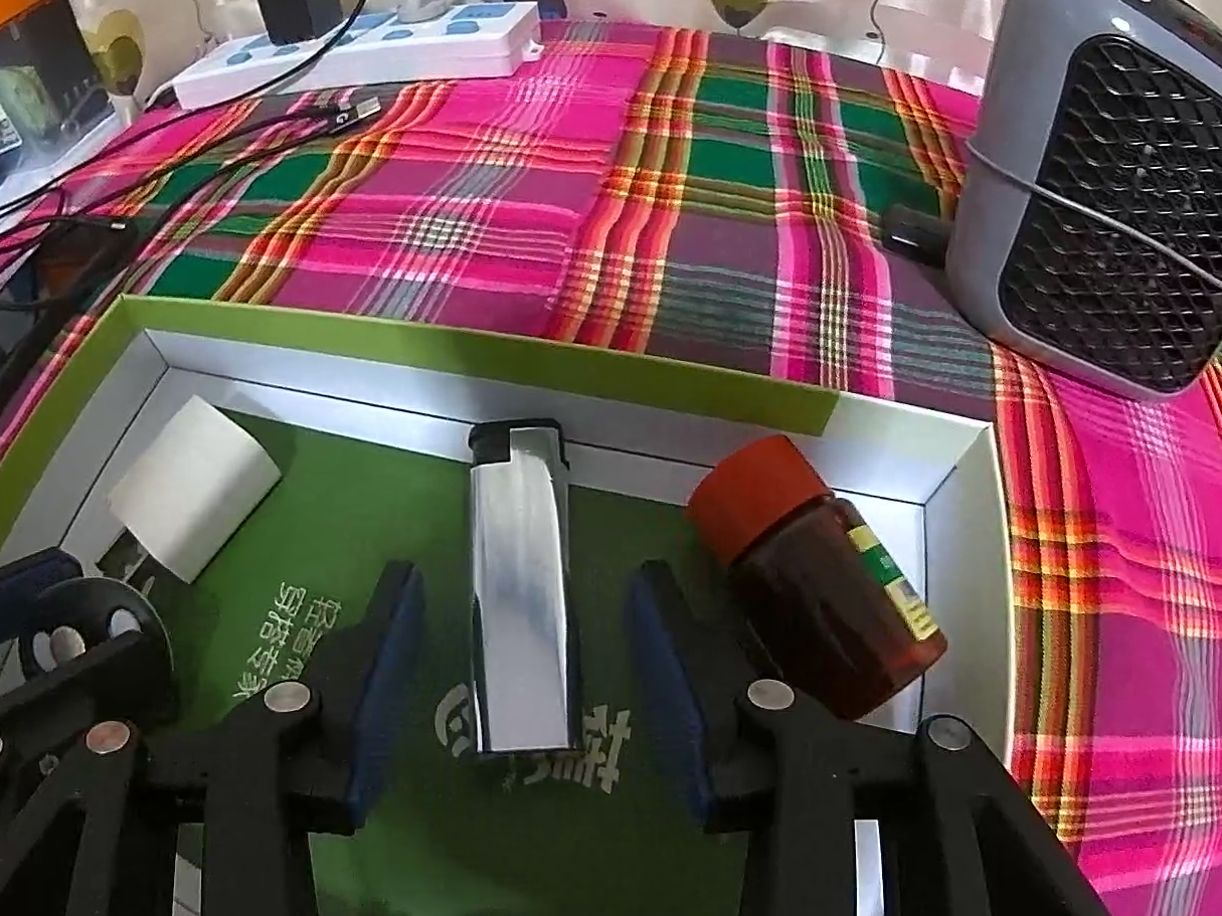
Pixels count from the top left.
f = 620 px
(1) After a horizontal flip (left swapped with right), which half of the image would the part of the box lid tray at x=426, y=335 be in, right or left?
Solution: Right.
(2) Suppose a pointer is wrongly resting on the silver lighter at x=520, y=582 instead of the white charger plug at x=194, y=486. To fix it, should it slide right or left in the picture?
Solution: Left.
(3) Starting at the middle of the photo, does the path to the white charger plug at x=194, y=486 head away from or towards the left border?
Solution: Towards.
